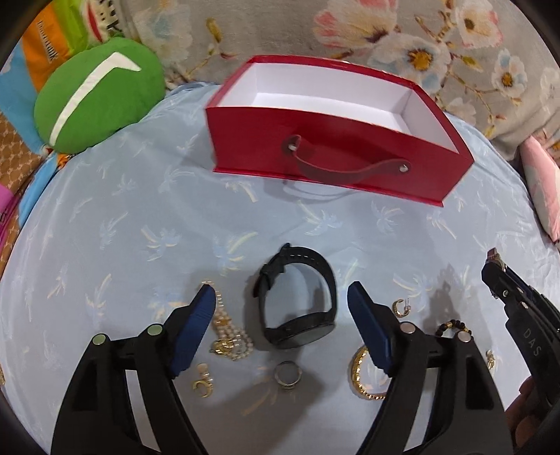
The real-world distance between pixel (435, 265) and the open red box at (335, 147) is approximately 17.2 centimeters.
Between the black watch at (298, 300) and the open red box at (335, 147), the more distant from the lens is the open red box.
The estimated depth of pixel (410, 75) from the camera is 35.7 centimeters.
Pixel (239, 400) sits 11.8 centimeters from the camera.
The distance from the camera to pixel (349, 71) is 31.3 centimeters.
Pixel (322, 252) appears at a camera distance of 19.8 centimeters.
